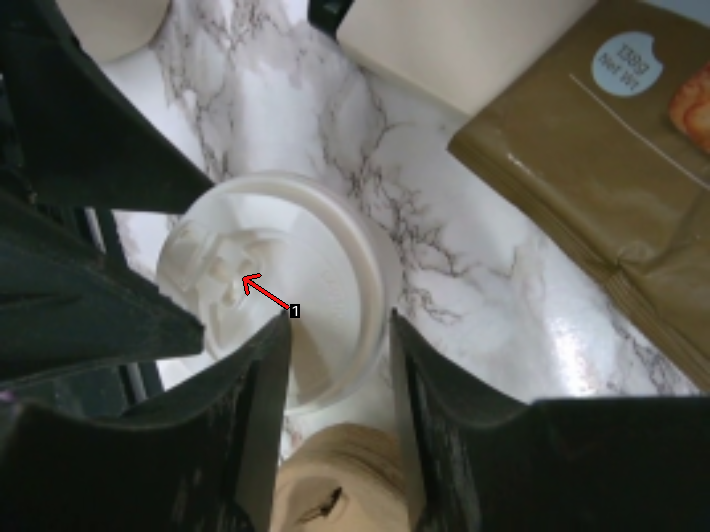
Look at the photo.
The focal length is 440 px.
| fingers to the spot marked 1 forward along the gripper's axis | 1.6 cm |
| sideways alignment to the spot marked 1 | left by 3.4 cm |
